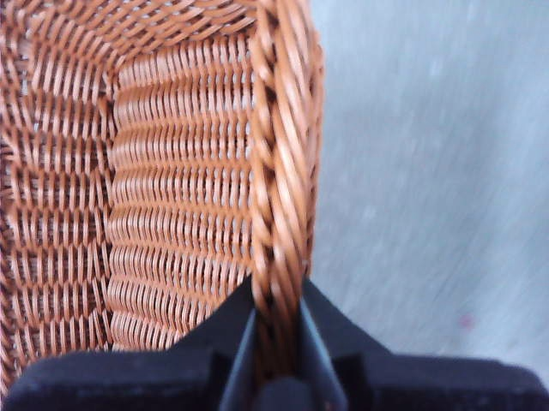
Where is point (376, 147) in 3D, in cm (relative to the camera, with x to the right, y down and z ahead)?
(9.7, -5.8, 39.5)

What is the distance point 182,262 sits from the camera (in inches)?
7.90

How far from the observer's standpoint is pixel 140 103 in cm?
22.8

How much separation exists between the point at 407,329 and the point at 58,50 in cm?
32.7

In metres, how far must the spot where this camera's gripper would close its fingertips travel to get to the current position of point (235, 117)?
0.087

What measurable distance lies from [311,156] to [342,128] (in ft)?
1.019

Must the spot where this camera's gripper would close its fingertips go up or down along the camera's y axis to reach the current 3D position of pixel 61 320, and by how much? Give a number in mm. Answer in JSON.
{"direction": "down", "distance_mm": 43}

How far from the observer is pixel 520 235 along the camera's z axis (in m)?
0.341

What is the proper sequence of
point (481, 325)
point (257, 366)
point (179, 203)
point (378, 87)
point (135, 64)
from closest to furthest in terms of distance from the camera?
1. point (257, 366)
2. point (179, 203)
3. point (135, 64)
4. point (481, 325)
5. point (378, 87)

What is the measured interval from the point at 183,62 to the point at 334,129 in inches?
9.15

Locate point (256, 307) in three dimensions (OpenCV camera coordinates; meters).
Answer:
(-0.006, 0.027, 0.102)

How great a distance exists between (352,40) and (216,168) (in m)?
0.327

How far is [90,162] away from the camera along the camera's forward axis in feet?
0.787

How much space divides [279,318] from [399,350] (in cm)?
26.7

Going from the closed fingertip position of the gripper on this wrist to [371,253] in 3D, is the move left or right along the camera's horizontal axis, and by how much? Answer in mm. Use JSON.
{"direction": "right", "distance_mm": 84}

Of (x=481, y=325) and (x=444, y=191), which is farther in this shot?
(x=444, y=191)

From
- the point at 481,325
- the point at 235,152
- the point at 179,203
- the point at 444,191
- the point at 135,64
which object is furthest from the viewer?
the point at 444,191

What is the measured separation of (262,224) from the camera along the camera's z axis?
0.342ft

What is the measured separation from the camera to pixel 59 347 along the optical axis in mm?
228

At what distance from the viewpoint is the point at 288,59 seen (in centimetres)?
10.4

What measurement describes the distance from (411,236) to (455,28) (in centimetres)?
24.1

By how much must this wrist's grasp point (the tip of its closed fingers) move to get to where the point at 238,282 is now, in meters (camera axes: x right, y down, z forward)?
(-0.020, 0.010, 0.045)

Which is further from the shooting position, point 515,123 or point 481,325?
point 515,123

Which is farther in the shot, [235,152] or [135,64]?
[135,64]

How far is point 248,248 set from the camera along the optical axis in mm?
174

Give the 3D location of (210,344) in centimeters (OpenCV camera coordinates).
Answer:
(-1.5, 3.0, 8.2)

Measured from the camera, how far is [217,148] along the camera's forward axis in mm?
191
